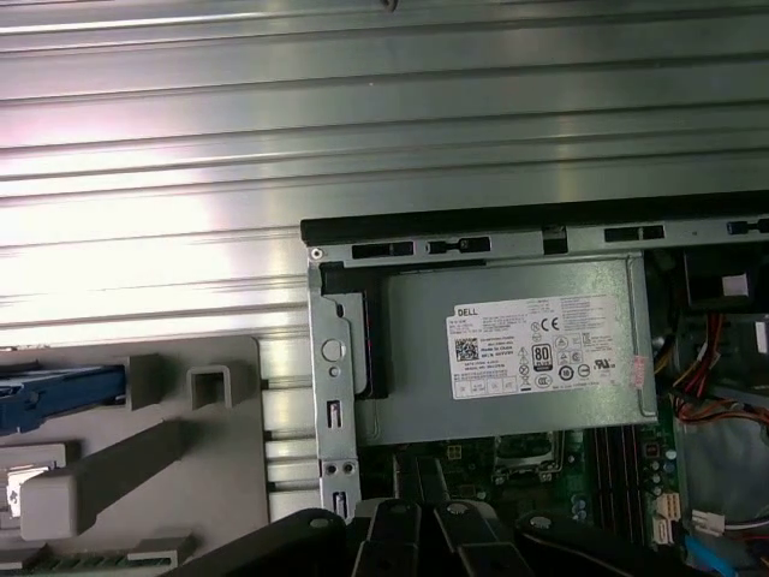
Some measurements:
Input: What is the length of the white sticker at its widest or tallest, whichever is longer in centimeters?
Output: 7.7 centimeters.
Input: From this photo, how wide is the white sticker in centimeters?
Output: 4.2 centimeters.
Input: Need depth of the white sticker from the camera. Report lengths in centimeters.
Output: 21.6 centimeters.
